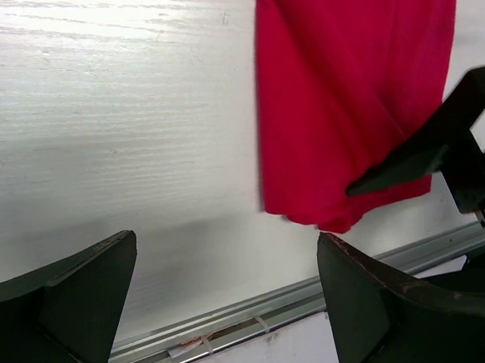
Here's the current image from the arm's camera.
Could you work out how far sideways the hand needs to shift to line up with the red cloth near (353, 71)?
right: 0.081 m
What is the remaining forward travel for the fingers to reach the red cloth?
0.121 m
